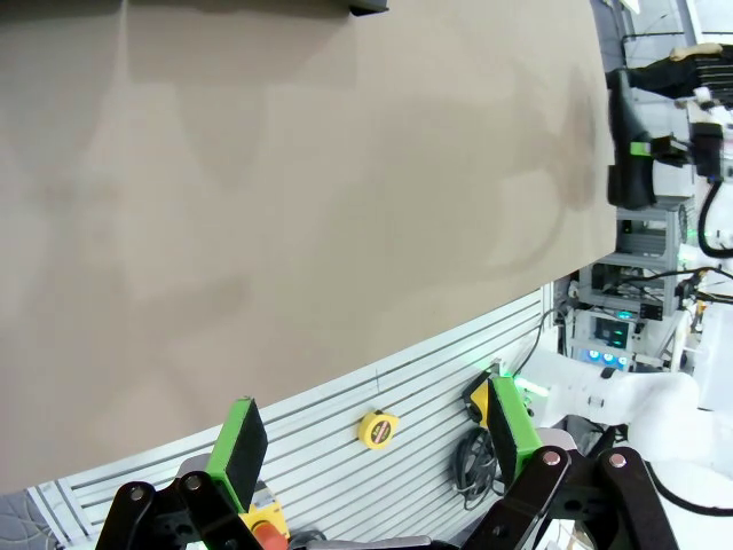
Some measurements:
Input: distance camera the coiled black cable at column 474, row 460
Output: 782 mm
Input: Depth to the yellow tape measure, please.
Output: 628 mm
